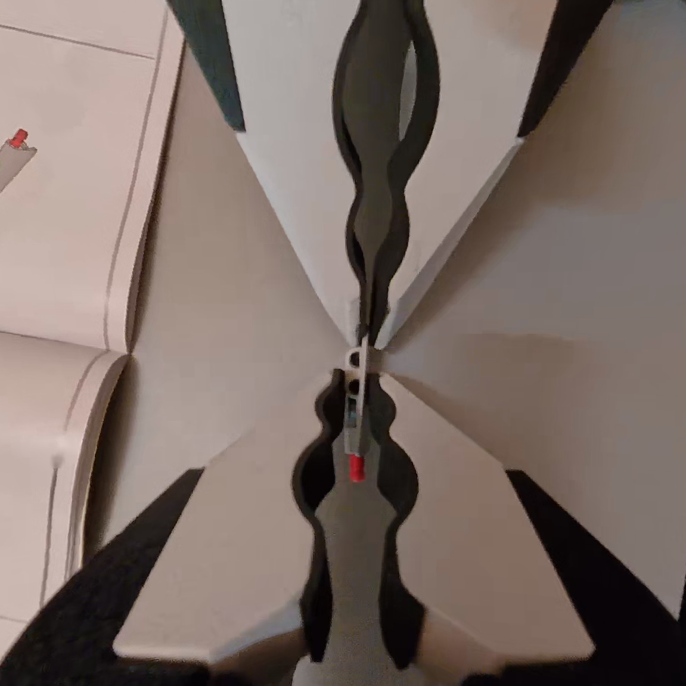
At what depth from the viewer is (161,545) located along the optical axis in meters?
0.076

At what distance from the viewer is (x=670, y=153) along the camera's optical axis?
0.184 m

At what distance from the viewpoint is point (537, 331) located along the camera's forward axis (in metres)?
0.170

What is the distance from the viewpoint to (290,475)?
9.1 cm

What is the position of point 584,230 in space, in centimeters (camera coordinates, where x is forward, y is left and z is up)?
(17.7, -8.7, 3.7)

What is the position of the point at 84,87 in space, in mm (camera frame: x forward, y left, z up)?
(179, 84, 79)

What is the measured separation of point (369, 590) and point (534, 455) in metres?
0.075

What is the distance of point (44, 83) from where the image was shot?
178mm

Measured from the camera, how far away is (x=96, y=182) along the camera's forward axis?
0.172 meters

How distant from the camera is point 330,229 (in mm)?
119

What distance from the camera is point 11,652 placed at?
5.9 centimetres

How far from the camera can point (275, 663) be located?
0.063m

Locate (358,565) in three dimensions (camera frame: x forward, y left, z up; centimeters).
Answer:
(15.2, -0.6, -7.7)

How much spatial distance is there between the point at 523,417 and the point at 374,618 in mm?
87
